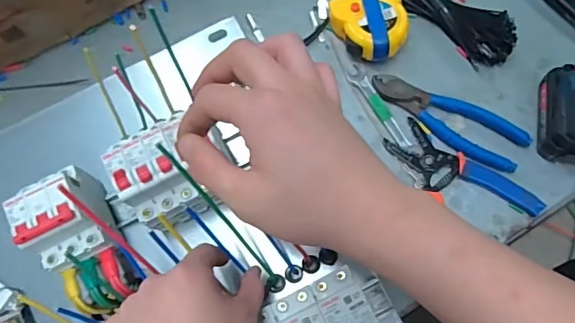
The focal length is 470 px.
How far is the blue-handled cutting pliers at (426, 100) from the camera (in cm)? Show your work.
Opposite edges: (374, 88), (514, 163)
Real size across the view: about 15.8 cm
Apparent size = sqrt((514 - 374)^2 + (163 - 88)^2) = 159 px
Depth = focal length * real size / apparent size = 470 * 15.8 / 159 = 46.7 cm
